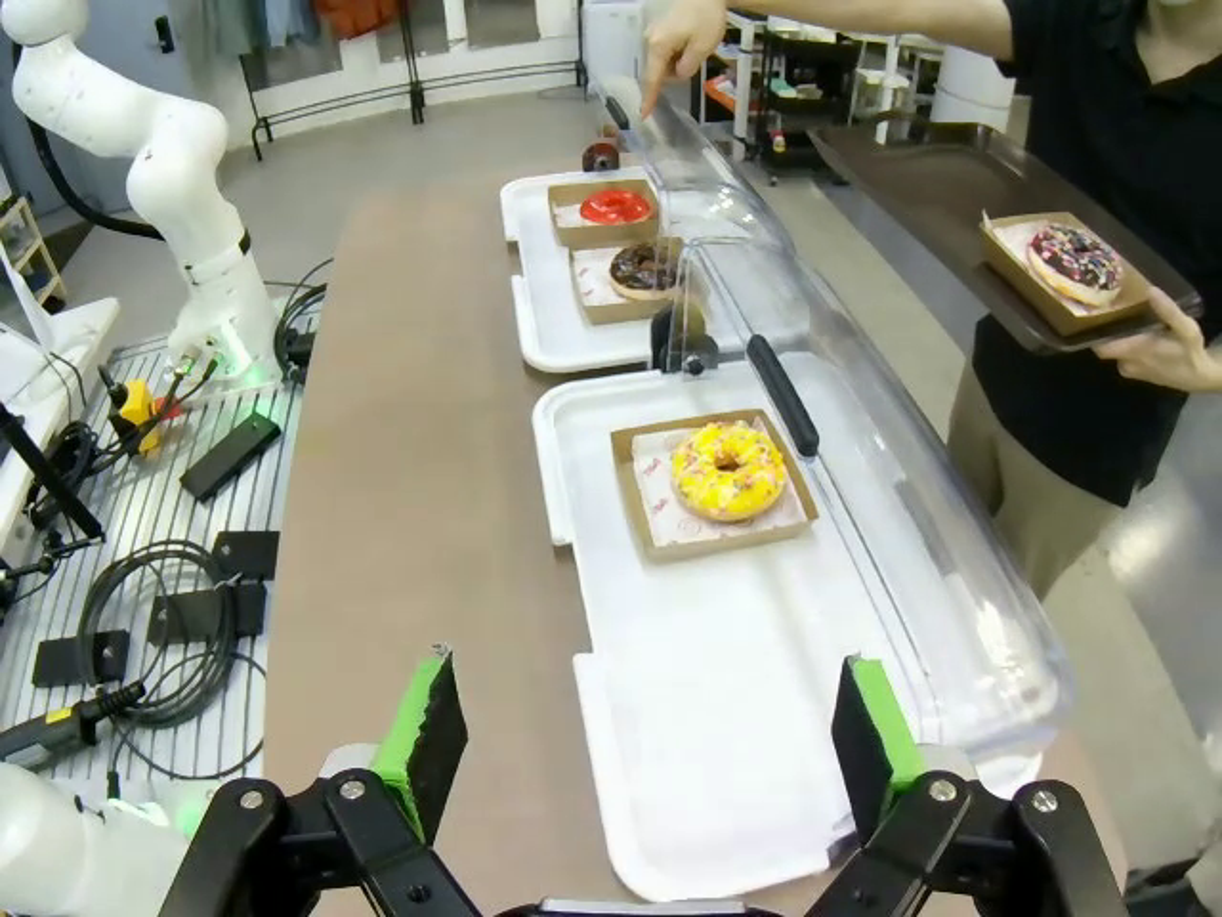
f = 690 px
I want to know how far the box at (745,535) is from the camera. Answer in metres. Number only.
0.528
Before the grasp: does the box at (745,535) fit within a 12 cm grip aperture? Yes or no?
No.
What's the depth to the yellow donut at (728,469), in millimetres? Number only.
570
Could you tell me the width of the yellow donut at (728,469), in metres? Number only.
0.093
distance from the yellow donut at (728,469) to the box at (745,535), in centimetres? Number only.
6.7
